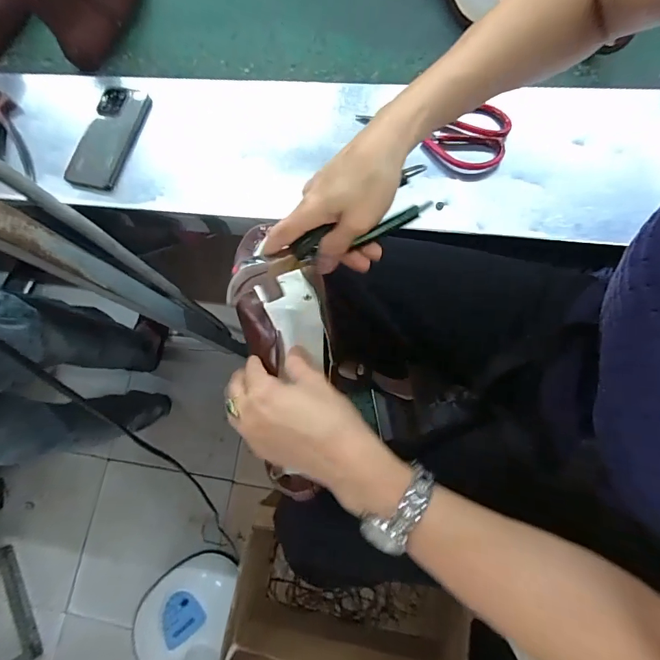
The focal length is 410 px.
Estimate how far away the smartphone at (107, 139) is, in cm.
62.4
